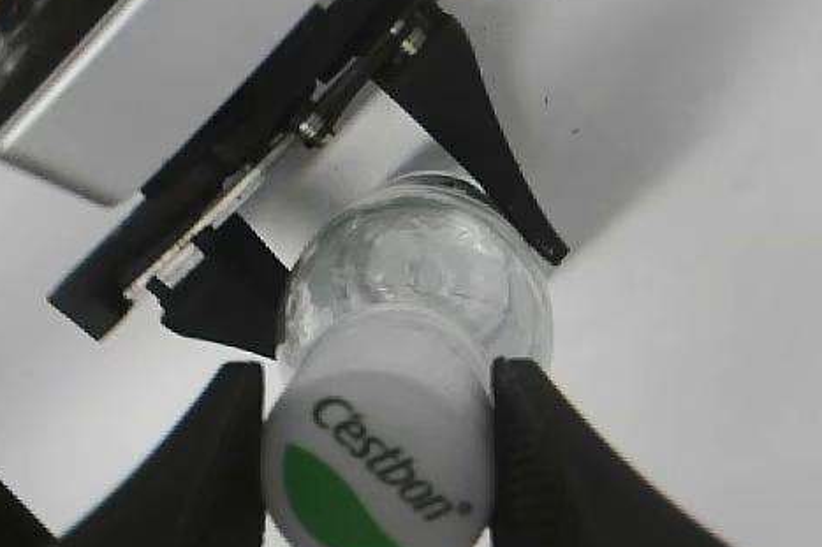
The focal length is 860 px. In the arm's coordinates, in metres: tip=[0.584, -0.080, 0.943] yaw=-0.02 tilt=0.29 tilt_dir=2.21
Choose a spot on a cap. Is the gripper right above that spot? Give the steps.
Cap: pixel (377, 477)
Going straight down, the gripper lands at: (381, 431)
Offset right in the picture: about 0.002 m
Offset up in the picture: about 0.001 m
Picture right, in the arm's axes = (cos(yaw), sin(yaw)) = (cos(-0.02), sin(-0.02)) = (1.000, -0.020)
Picture up, in the arm's axes = (-sin(yaw), cos(yaw)) = (0.020, 1.000)
Move = offset right * picture right + offset up * picture up = 0.002 * (1.000, -0.020) + 0.001 * (0.020, 1.000) = (0.002, 0.001) m
New position = tip + move = (0.584, -0.080) + (0.002, 0.001) = (0.586, -0.079) m
Distance to move = sqrt(0.002^2 + 0.001^2) = 0.002 m
Lined up (within 0.02 m)? 0.002 < 0.02, so yes
